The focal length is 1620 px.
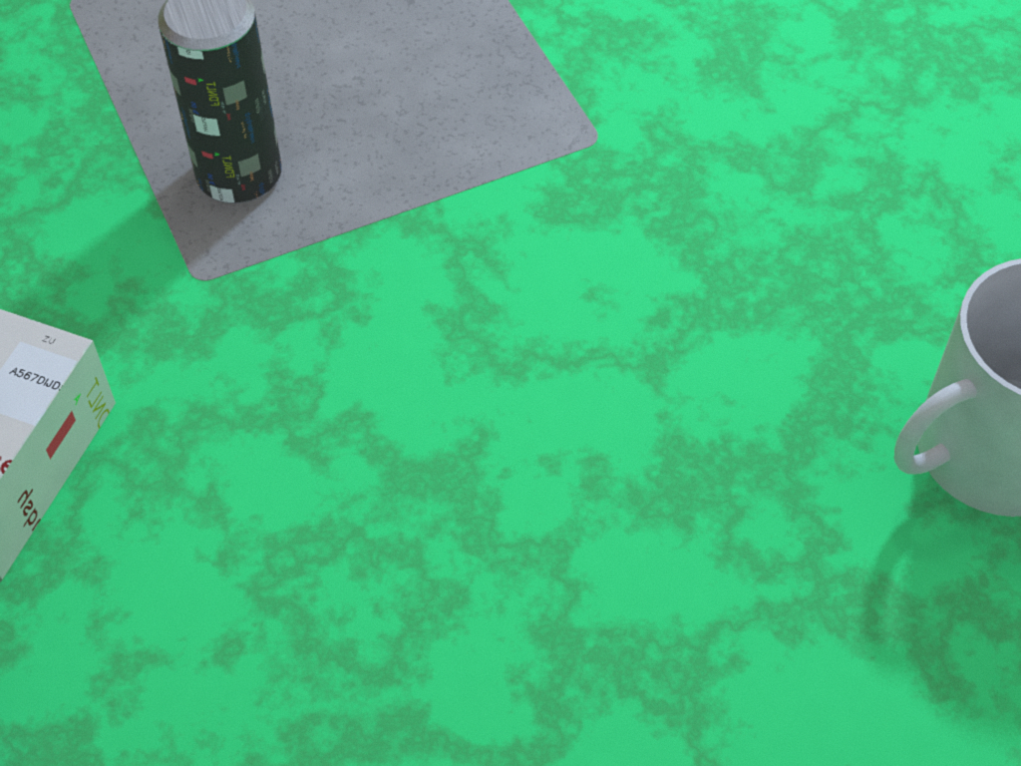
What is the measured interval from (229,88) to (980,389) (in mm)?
435

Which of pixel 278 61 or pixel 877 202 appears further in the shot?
pixel 278 61

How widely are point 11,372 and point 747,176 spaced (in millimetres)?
450

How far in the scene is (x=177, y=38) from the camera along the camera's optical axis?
2.867 ft

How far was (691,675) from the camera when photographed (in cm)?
80.6

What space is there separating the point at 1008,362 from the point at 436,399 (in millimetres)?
317

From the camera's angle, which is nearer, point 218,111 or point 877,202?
point 218,111

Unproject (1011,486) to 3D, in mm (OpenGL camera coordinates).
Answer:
(258, -53, -833)

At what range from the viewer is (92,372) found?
860 mm

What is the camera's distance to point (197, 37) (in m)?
0.87

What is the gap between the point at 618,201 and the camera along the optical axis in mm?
982

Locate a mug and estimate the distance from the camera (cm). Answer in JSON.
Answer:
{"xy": [975, 402], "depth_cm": 80.2}

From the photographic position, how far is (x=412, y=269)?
95.3cm

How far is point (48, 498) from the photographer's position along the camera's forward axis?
85.7cm

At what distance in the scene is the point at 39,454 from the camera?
32.77 inches

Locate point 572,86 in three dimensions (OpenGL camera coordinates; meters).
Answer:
(0.040, 0.190, -1.038)
